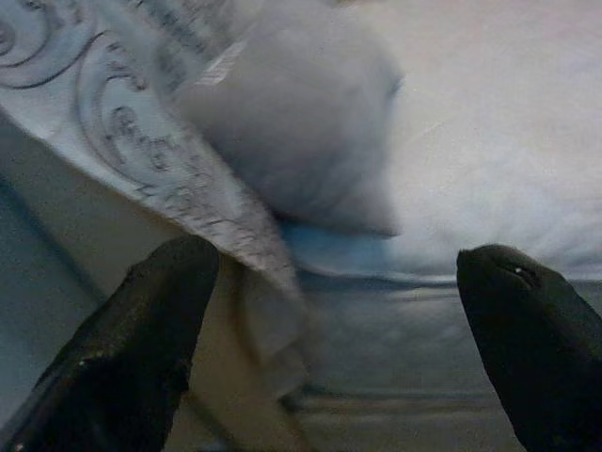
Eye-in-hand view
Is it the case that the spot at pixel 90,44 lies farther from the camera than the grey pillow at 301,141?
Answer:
no
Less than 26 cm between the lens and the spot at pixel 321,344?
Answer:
no
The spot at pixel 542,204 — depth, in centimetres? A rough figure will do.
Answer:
Looks like 44 cm.
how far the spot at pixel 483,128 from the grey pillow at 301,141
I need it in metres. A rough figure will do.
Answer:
I'd say 0.32 m.
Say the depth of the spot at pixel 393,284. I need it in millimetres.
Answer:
Its depth is about 457 mm.
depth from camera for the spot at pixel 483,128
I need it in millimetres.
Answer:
Close to 541 mm.
